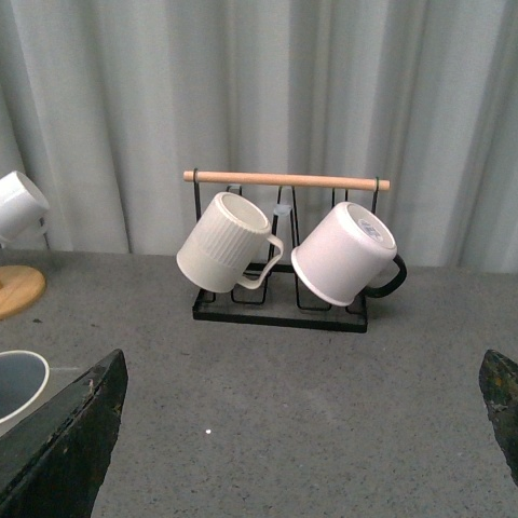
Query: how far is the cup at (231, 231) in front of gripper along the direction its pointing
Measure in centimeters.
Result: 35.2 cm more.
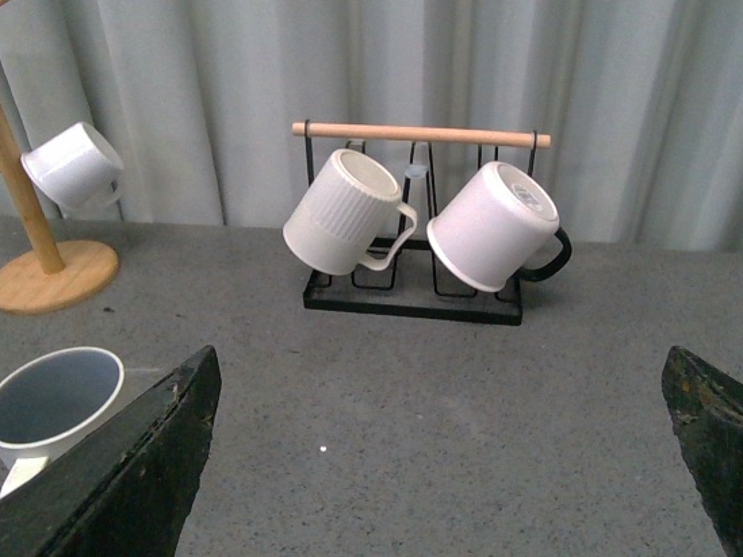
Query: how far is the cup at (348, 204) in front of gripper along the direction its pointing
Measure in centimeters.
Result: 35.2 cm more.
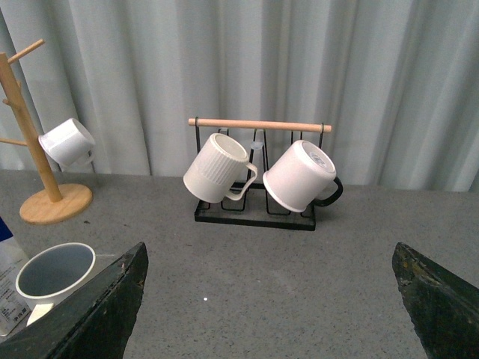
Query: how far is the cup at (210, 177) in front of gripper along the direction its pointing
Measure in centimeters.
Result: 35.1 cm more.
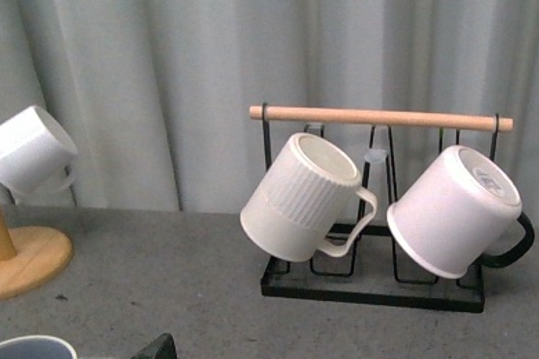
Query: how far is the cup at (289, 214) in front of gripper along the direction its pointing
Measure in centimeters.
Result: 35.2 cm more.
